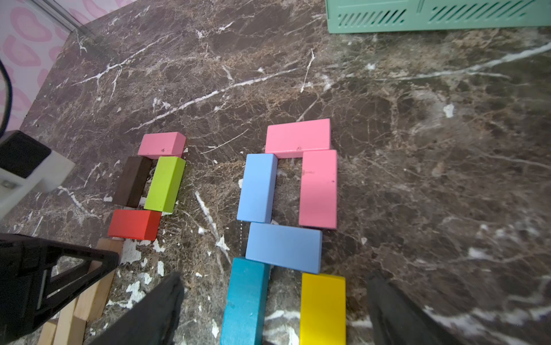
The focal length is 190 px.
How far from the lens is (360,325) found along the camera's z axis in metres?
0.14

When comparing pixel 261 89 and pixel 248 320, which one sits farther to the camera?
pixel 261 89

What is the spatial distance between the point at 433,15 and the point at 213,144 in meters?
0.24

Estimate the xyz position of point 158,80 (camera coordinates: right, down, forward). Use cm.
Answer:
(-18.8, -14.0, 31.5)

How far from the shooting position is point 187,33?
0.33 metres

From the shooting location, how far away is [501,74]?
0.15 meters

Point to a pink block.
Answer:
(161, 144)

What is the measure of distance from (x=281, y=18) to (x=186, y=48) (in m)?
0.16

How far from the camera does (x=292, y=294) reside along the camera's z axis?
156 mm

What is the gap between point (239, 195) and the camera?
7.88 inches

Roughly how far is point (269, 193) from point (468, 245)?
14.4cm

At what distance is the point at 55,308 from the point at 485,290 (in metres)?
0.32

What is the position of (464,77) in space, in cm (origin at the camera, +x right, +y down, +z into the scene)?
(15.8, -7.3, 15.9)

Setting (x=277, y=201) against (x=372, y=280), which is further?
(x=277, y=201)

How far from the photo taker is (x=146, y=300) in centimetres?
7.3

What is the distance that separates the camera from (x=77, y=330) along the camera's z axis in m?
0.21

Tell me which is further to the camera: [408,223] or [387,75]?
[387,75]

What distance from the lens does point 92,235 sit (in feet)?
0.85
